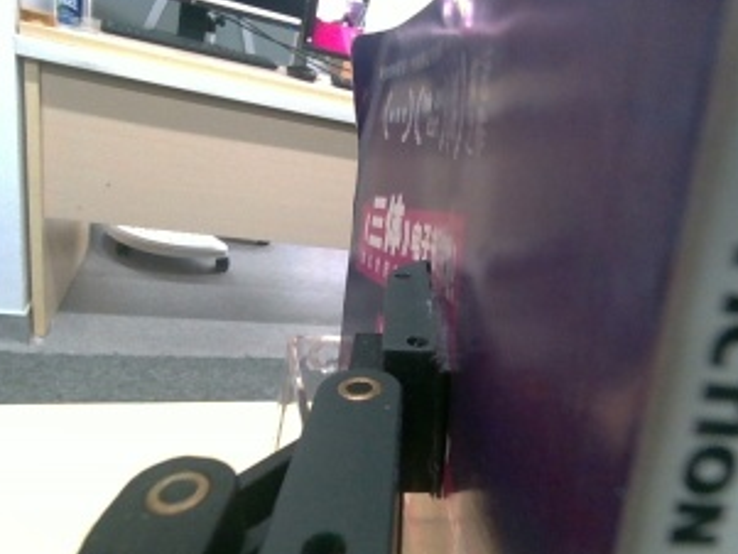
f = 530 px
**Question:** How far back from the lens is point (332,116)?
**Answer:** 4.3 ft

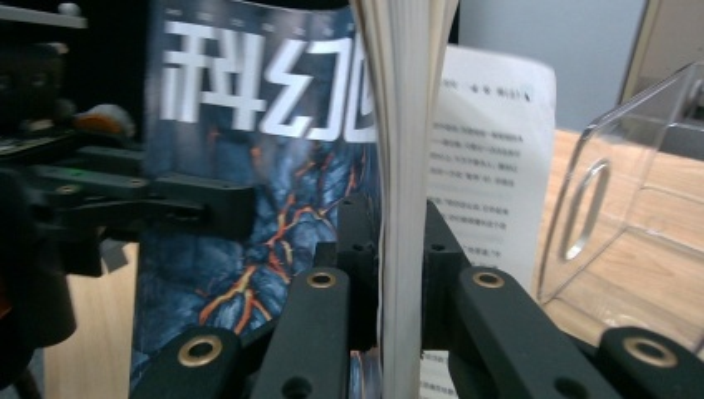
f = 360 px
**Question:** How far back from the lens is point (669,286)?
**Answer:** 0.9 ft

